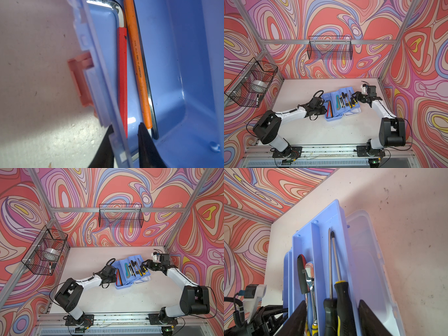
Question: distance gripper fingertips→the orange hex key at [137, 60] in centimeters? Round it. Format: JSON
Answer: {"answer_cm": 7}

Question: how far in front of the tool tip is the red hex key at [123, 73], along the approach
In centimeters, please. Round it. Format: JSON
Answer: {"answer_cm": 5}

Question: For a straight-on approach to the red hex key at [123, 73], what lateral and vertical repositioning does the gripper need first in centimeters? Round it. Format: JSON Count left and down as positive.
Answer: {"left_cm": 0, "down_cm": -2}

